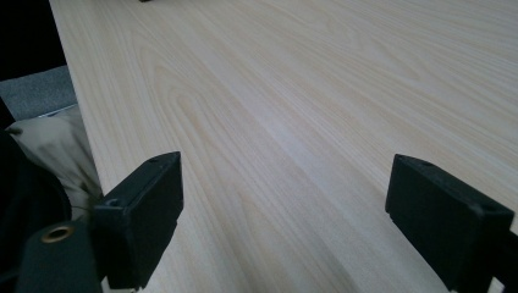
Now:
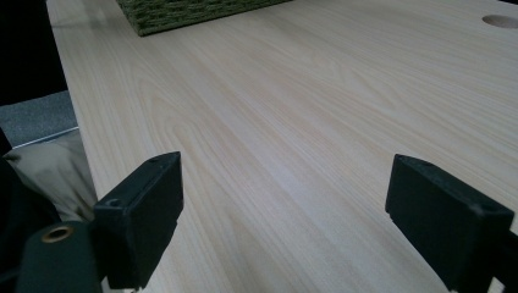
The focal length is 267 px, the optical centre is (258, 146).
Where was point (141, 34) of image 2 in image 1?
[142, 0]
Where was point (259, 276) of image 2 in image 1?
[271, 258]
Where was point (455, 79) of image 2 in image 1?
[488, 47]
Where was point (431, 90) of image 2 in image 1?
[461, 60]
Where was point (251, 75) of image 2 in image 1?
[260, 42]
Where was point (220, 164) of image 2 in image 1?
[228, 137]
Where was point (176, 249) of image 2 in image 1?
[181, 228]
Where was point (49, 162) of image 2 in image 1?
[51, 136]
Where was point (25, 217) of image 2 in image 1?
[28, 191]
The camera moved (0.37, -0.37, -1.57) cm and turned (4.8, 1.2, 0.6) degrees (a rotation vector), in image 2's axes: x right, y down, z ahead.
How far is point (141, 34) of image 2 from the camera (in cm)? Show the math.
Same point in image 1: (142, 0)
Lens distortion: small
Corrected for the turn = (142, 0) rotated by (-4.8, -1.2, -0.6) degrees = (139, 28)
Disparity in y = 28 - 34 = -6 px, too small to triangulate
Depth ≈ 35.4 cm
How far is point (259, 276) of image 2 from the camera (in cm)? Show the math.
Same point in image 1: (271, 258)
Lens distortion: small
Corrected for the turn = (271, 258) rotated by (-4.8, -1.2, -0.6) degrees = (267, 285)
Disparity in y = 285 - 276 = 9 px, too small to triangulate
Depth ≈ 13.9 cm
